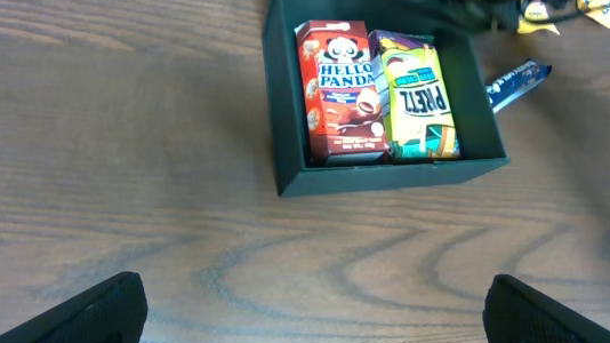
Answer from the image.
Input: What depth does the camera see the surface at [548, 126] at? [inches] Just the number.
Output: 18.3
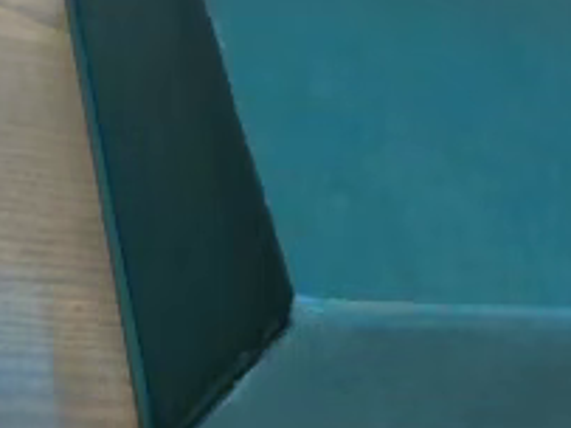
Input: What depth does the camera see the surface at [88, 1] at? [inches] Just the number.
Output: 12.2
